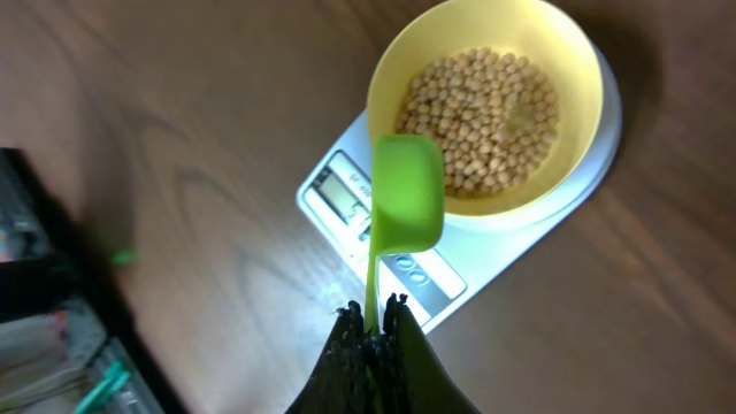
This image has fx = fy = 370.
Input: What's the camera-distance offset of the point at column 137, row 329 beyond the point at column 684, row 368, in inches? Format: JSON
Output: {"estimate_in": 6.9}
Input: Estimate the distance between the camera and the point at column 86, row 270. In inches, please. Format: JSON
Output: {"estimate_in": 16.6}
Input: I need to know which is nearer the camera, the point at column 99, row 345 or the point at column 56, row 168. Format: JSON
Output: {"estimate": "point at column 99, row 345"}
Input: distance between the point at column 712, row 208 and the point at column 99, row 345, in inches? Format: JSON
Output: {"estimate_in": 21.3}
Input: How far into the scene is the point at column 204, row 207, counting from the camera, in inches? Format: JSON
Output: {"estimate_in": 14.6}
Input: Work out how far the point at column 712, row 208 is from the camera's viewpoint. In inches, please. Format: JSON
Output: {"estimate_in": 8.9}
